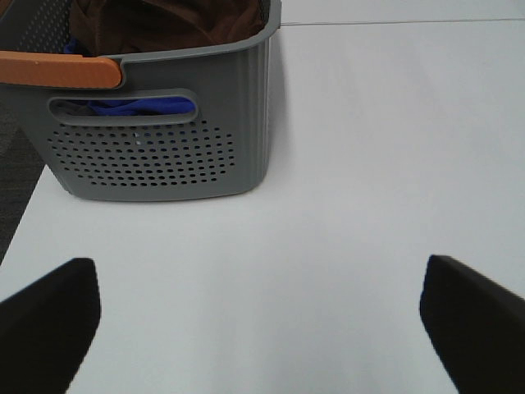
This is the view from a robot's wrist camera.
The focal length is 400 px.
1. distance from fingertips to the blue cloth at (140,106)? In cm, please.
26.7 cm away.
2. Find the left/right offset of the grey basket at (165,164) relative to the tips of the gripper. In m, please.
My estimate is 0.089 m to the left.
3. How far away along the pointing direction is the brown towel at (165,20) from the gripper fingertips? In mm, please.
423 mm forward.
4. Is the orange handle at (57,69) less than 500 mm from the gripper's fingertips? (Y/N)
Y
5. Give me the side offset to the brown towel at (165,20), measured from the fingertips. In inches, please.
Something like 4.3 in to the left.
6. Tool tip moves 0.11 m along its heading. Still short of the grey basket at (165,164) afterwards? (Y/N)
Y
